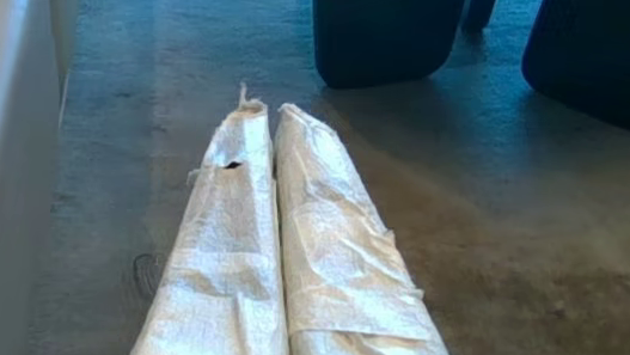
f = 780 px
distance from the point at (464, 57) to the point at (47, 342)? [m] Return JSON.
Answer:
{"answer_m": 0.929}
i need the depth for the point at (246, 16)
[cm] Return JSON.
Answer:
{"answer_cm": 151.0}
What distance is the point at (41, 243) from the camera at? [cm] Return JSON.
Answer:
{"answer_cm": 73.7}
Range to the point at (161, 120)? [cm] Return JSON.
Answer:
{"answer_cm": 124.0}
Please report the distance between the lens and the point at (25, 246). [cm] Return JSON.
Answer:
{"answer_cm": 63.6}
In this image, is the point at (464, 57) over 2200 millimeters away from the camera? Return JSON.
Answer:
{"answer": false}
